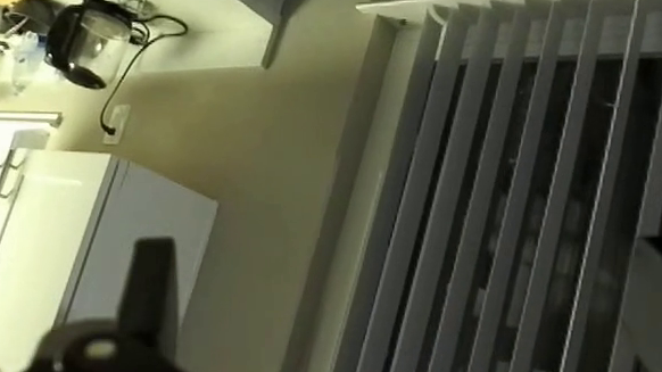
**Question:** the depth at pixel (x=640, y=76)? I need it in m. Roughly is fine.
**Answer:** Maybe 1.58 m.

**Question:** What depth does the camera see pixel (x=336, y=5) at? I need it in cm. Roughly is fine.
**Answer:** Pixel (x=336, y=5) sits about 203 cm away.

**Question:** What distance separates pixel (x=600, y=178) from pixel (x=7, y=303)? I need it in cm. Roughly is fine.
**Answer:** About 143 cm apart.

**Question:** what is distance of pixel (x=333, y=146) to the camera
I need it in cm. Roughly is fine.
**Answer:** I'd estimate 191 cm.

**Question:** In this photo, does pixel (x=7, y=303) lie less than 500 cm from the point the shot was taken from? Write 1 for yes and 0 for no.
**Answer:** 1

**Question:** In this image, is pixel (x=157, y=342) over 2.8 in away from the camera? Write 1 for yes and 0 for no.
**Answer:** 1

